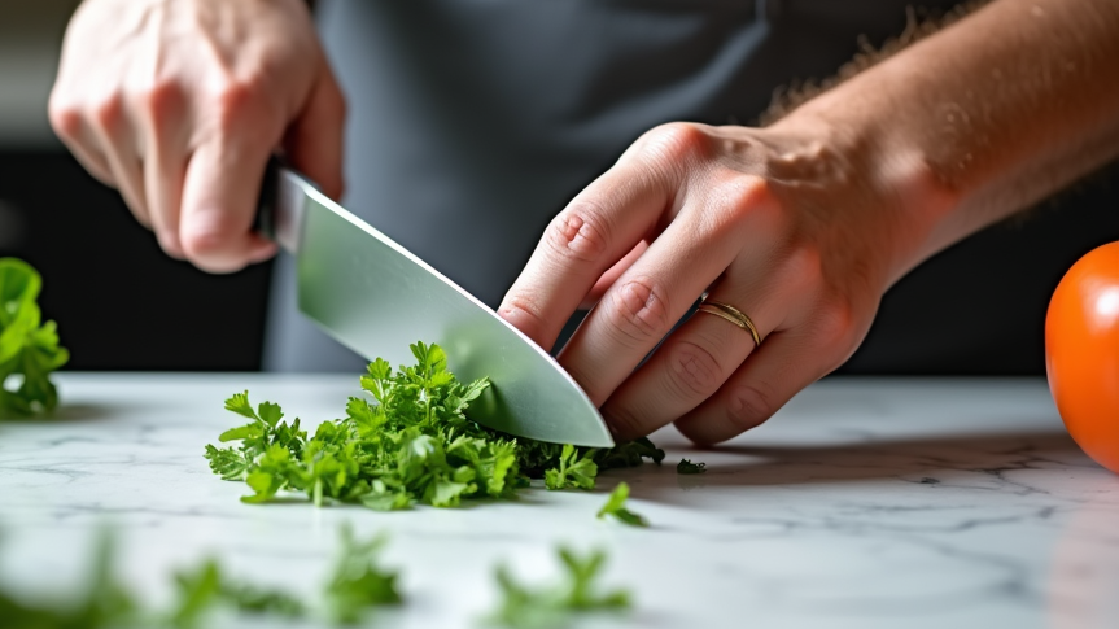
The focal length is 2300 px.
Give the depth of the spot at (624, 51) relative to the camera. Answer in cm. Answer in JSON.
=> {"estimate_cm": 97.6}
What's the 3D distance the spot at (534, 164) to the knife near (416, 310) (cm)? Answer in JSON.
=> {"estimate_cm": 24.7}
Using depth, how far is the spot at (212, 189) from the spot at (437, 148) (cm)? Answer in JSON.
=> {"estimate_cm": 19.0}
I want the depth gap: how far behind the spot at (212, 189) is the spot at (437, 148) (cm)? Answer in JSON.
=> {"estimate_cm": 16.9}
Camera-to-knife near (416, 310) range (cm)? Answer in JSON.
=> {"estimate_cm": 77.4}
